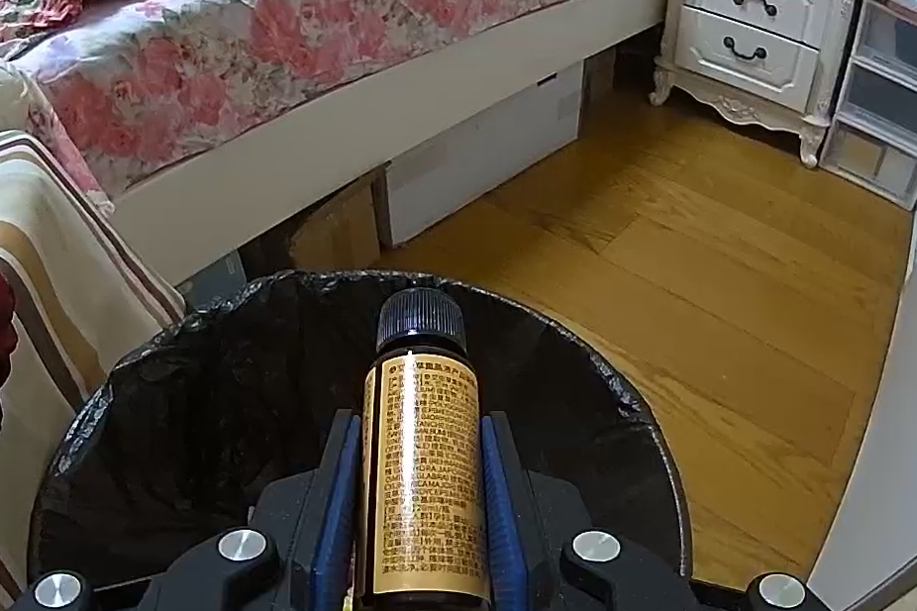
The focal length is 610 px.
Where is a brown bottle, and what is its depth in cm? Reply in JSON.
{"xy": [423, 533], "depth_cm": 9.4}
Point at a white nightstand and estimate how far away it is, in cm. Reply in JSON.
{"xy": [759, 28], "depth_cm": 132.5}
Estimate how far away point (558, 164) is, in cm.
144.9
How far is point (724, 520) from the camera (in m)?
0.755
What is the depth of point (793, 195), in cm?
133.8
